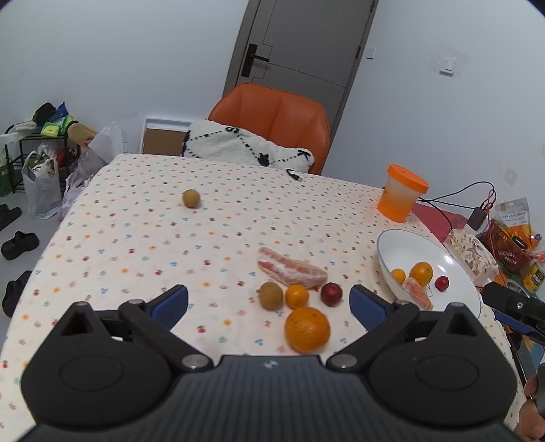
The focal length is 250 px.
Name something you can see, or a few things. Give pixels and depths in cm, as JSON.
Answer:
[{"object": "orange chair", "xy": [272, 115], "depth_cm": 95.0}, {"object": "brown fruit", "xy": [271, 294], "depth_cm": 24.4}, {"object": "plate", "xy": [394, 248], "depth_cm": 37.8}, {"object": "orange-lidded cup", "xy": [402, 197], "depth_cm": 49.2}, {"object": "dark red fruit", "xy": [331, 294], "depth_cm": 26.5}, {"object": "peeled pink segment", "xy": [291, 272], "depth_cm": 27.6}]

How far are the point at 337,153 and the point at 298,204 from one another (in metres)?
1.502

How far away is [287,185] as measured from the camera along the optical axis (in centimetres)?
51.7

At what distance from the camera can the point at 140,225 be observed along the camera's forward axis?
29.7cm

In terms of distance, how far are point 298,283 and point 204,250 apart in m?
0.117

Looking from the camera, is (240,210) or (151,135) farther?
(151,135)

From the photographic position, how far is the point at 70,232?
0.244 meters

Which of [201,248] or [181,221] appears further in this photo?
[181,221]

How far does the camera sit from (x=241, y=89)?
0.910 meters

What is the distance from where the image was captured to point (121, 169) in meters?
0.398

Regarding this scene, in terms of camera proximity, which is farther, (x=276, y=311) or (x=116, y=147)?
(x=116, y=147)

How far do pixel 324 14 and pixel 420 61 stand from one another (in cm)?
75.6

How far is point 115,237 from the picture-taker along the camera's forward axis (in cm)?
26.6

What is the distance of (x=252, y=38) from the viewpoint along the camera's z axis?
1.287 meters

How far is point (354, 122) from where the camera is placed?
63.32 inches

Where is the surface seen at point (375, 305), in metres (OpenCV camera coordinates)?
(0.048, 0.036, 0.106)

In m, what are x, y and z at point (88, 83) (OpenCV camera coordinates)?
(-1.203, -0.957, 1.147)

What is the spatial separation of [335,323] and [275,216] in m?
0.201
